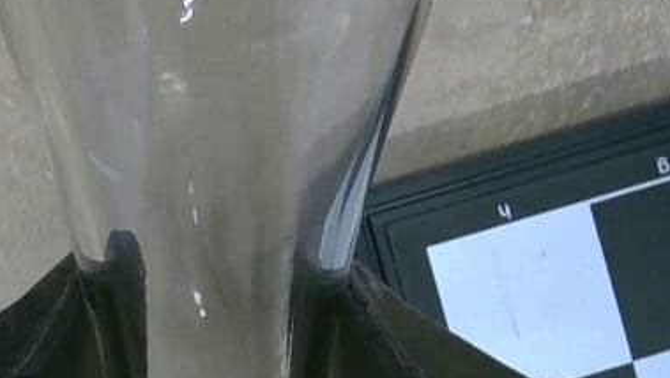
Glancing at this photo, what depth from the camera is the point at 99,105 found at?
185mm

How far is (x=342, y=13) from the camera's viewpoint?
0.19m

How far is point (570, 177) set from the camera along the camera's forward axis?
171 mm

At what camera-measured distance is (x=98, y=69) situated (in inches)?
7.24

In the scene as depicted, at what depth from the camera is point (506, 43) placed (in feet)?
0.62

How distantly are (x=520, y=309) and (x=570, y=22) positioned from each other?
70 millimetres

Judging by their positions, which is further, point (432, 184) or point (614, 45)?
point (614, 45)

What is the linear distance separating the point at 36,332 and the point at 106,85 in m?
0.10

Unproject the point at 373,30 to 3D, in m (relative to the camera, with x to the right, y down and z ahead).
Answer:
(0.009, -0.039, 0.193)

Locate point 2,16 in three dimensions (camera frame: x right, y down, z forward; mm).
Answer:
(-79, -41, 172)

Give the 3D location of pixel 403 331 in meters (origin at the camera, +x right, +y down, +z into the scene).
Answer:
(0.009, 0.019, 0.104)

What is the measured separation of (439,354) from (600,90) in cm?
11.6

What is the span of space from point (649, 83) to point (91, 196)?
138 mm

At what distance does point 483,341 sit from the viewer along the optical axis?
0.554 feet

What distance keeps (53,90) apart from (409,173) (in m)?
0.09

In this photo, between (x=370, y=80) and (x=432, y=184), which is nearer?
(x=432, y=184)

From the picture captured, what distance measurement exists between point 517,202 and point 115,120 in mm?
97

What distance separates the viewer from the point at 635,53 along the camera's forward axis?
0.19m

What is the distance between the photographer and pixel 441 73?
0.608 ft

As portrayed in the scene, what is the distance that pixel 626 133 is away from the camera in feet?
0.56
